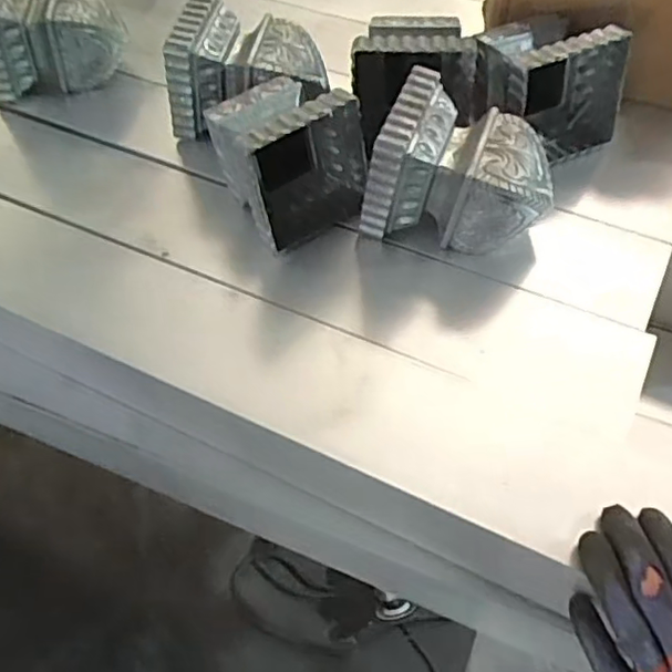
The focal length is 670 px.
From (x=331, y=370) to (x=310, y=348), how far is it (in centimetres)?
2.6

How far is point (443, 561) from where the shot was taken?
1.740ft

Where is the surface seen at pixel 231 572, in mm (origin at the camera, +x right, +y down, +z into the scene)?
(-189, 431, 1245)

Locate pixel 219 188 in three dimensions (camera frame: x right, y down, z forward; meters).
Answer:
(-0.110, -0.140, 0.635)

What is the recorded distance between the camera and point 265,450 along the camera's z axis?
0.57 meters

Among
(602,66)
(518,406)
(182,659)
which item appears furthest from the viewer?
(182,659)

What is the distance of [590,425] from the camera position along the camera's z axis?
495mm

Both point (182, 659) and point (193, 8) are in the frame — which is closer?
point (193, 8)

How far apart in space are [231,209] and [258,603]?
33.12 inches

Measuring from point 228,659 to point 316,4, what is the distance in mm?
1016

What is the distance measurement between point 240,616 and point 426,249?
0.88 m

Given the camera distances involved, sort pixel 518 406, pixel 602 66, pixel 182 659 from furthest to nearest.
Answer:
pixel 182 659, pixel 602 66, pixel 518 406

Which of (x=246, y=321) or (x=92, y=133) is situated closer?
(x=246, y=321)

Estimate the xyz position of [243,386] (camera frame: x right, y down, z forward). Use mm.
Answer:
(-70, 38, 509)

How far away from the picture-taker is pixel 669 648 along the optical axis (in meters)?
0.39

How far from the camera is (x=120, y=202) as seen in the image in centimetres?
63.5

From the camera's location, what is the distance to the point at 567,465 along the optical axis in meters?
0.48

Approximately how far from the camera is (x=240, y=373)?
516 millimetres

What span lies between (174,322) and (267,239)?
0.10m

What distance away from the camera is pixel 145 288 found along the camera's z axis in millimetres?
575

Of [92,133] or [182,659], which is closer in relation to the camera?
[92,133]

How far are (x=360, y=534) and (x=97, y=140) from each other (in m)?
0.47

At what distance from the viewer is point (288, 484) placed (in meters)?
0.57
